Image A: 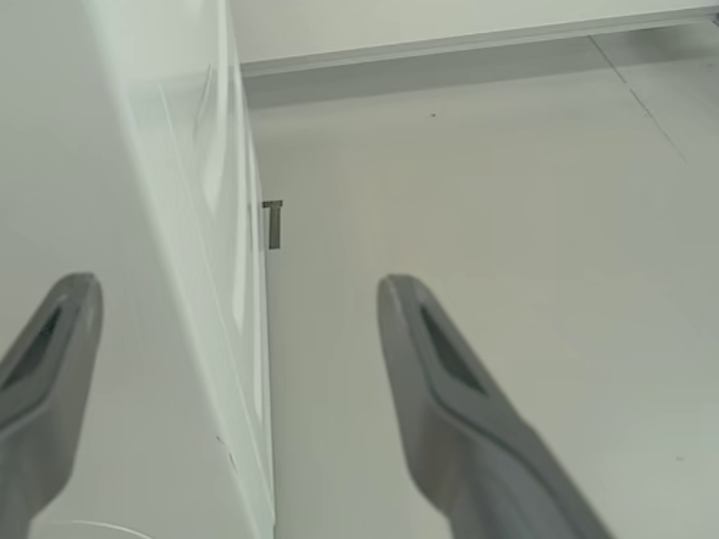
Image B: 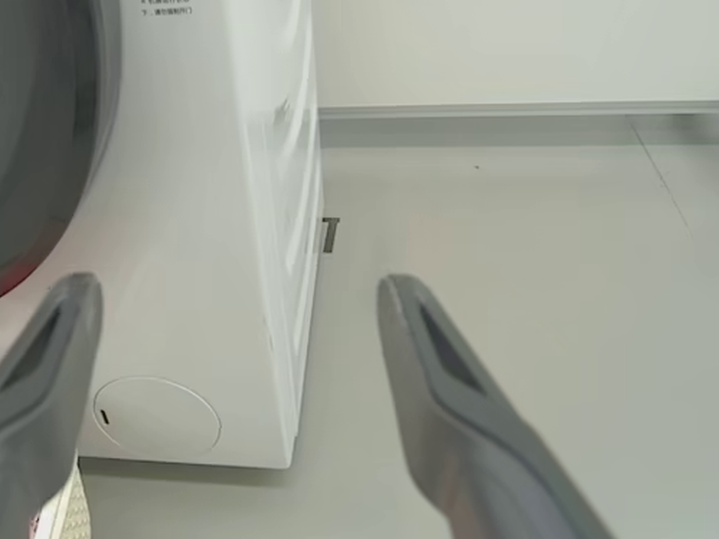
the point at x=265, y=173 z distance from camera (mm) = 445
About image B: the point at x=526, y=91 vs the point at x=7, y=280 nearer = point at x=7, y=280
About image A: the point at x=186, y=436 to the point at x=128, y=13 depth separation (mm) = 118
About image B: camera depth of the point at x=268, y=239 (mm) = 471
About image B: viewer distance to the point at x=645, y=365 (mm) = 750
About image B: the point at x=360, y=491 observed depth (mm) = 617
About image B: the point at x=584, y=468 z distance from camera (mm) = 648
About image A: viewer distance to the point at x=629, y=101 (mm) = 889
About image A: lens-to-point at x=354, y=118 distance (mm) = 890
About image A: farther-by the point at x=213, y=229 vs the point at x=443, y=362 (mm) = 243
